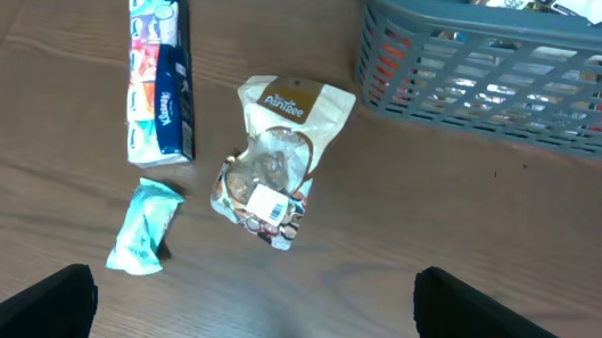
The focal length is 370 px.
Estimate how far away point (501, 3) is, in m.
0.436
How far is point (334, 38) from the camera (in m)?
0.550
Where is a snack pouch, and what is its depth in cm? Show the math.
Position in the image: (297, 109)
Edges: (240, 224), (304, 80)
Size in the image = sqrt((304 - 240)^2 + (224 - 80)^2) = 158 px
Physical size ≈ 20.5 cm
Distance = focal length * physical size / size in the image = 370 * 20.5 / 158 = 48.0 cm
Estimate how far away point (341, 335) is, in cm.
44.1
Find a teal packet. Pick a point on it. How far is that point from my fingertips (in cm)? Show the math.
Where the fingertips would meet: pixel (249, 286), depth ≈ 9.5 cm
Teal packet: pixel (155, 200), depth ≈ 46.0 cm
Forward = object depth - fingertip depth = 46.0 - 9.5 = 36.5 cm
Right of the fingertips ≈ -12.1 cm
Down from the fingertips ≈ 2.3 cm
Distance = sqrt(forward^2 + right^2 + down^2) = sqrt(36.5^2 + (-12.1)^2 + 2.3^2) = 38.5 cm
